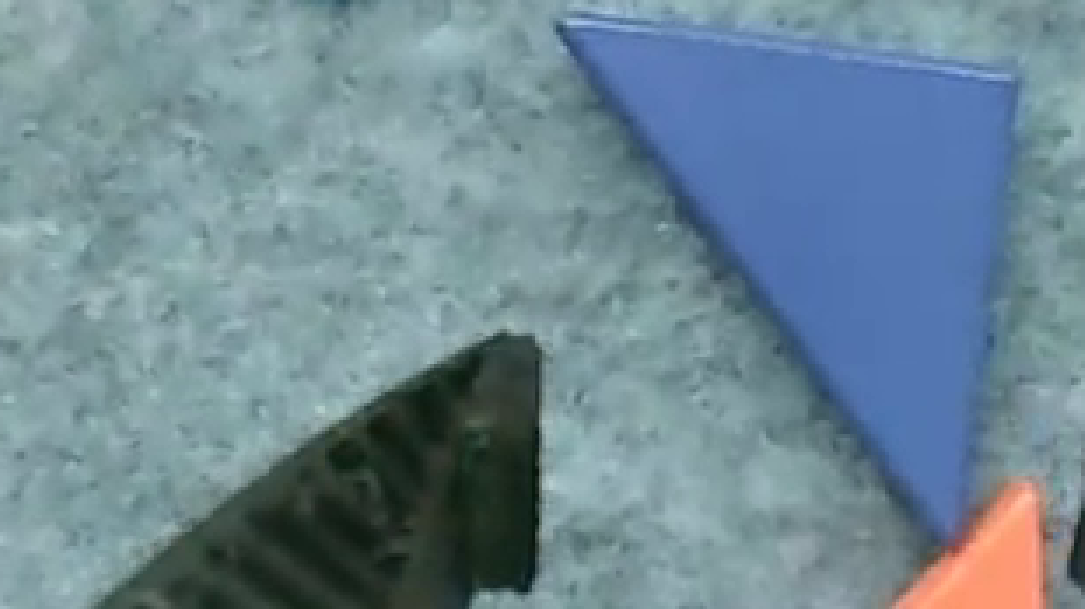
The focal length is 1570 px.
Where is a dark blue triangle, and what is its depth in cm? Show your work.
Location: (841, 173)
Edges: (752, 285), (1017, 84)
Size in pixels = √((1017 - 752)² + (285 - 84)²) = 333 px
Actual size ≈ 3.3 cm
Depth = focal length · actual size / size in pixels = 1570 · 3.3 / 333 = 15.6 cm
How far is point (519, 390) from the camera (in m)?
0.119
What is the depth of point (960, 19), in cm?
16.6
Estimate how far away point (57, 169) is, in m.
0.174
